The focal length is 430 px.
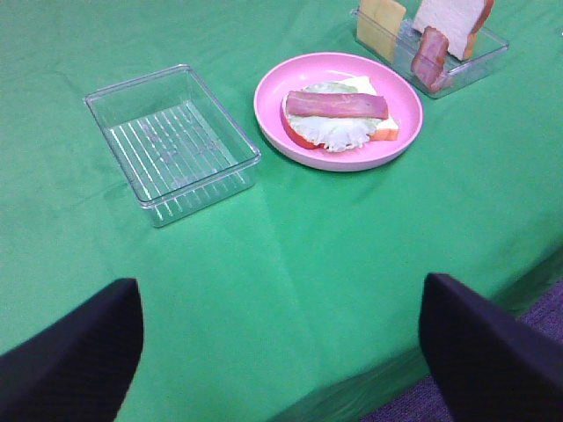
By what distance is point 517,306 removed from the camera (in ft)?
1.65

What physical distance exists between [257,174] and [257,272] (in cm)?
12.8

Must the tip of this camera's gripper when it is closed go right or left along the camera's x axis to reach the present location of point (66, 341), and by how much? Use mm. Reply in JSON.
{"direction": "left", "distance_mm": 41}

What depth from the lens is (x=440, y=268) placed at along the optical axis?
436 millimetres

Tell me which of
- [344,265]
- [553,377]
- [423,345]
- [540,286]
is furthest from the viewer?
[540,286]

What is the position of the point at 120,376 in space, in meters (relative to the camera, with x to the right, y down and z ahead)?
(-0.038, 0.044, 0.105)

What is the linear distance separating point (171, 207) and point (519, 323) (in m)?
0.39

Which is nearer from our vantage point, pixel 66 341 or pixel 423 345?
pixel 66 341

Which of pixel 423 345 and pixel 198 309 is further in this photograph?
pixel 198 309

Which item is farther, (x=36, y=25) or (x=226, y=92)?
(x=36, y=25)

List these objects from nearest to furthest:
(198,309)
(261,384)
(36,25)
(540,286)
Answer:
(261,384) → (198,309) → (540,286) → (36,25)

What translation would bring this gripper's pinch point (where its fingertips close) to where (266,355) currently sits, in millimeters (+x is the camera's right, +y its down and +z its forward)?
(-12, 109, 253)

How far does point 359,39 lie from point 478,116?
222mm

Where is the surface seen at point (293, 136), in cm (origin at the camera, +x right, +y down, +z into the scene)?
(1.6, -6.7, 52.7)

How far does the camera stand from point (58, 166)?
50.2 cm

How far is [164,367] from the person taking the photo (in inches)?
14.35

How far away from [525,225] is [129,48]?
581mm

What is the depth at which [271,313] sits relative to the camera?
0.40 metres

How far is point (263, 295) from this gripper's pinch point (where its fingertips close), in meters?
0.30

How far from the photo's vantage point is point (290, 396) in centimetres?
35.4

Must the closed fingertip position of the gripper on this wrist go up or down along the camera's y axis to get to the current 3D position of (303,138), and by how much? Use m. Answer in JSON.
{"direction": "up", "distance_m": 0.095}

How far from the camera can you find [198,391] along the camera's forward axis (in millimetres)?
353

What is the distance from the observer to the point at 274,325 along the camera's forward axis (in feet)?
1.28

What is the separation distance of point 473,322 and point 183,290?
350 millimetres

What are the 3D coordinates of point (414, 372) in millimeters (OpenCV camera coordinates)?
(131, 176, 426)

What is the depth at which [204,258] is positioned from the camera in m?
0.43

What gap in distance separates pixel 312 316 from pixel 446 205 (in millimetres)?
205
